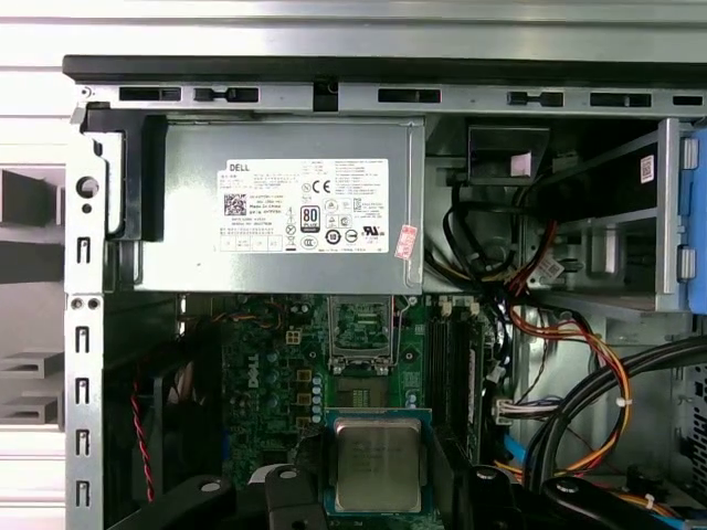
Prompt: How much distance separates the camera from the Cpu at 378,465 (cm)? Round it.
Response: 15 centimetres

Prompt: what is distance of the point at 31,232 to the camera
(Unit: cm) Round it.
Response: 35 centimetres

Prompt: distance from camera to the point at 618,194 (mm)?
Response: 235 millimetres

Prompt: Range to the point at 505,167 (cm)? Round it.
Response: 20 centimetres

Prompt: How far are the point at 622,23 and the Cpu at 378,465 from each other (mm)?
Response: 400 millimetres

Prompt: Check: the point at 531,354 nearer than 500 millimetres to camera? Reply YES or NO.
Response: YES

